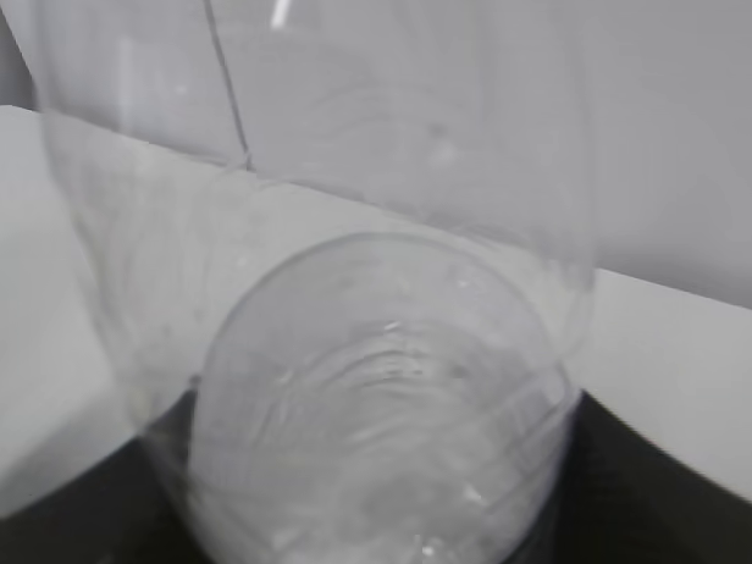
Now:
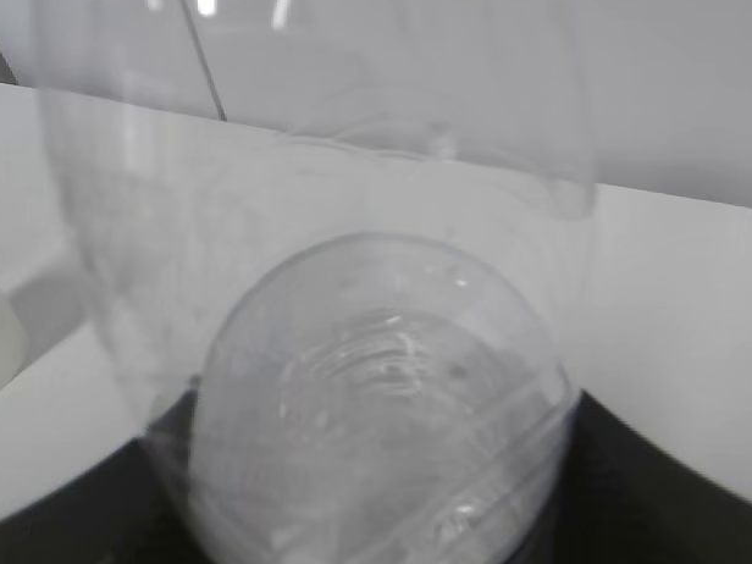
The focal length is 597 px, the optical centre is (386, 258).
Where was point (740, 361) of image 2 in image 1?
[700, 443]
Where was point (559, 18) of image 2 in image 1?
[563, 125]
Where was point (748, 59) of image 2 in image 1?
[722, 178]
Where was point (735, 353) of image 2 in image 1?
[697, 435]
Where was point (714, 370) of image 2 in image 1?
[678, 449]
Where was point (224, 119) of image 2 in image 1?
[249, 168]
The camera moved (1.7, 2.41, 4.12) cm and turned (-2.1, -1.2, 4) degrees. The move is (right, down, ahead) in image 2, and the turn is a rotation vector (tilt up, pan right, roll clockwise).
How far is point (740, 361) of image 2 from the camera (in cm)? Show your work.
Match in image 1: (700, 443)
Lens distortion: small
Corrected for the turn = (700, 443) rotated by (2.1, 1.2, -4) degrees = (724, 399)
Disparity in y = 399 - 361 = 38 px
Pixels from centre = 399 - 258 = 141 px
Depth = (focal length · move down - pixels from centre · move ahead) / disparity = (597 · 2.41 - 141 · 4.12) / 38 = (1438.77 - 580.92) / 38 = 857.85 / 38 = 22.6 cm
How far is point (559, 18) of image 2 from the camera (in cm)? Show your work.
Match in image 1: (563, 125)
Lens distortion: small
Corrected for the turn = (563, 125) rotated by (2.1, 1.2, -4) degrees = (568, 88)
Disparity in y = 88 - 18 = 70 px
Pixels from centre = 88 - 258 = -170 px
Depth = (focal length · move down - pixels from centre · move ahead) / disparity = (597 · 2.41 - (-170) · 4.12) / 70 = (1438.77 - (-700.4)) / 70 = 2139.17 / 70 = 30.6 cm
